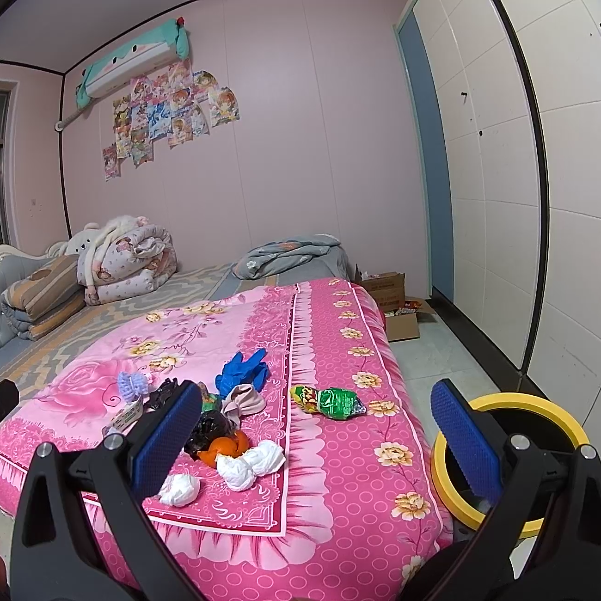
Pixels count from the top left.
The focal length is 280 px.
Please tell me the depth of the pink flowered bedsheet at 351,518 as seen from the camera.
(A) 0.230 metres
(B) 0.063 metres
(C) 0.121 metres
A
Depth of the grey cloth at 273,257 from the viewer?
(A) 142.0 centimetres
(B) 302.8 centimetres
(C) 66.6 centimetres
A
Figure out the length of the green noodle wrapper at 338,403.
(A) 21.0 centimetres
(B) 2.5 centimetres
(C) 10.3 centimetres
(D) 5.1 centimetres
C
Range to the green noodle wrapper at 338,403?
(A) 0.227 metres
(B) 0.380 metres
B
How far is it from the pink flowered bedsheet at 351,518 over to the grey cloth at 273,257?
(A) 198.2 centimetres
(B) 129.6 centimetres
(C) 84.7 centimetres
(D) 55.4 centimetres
B
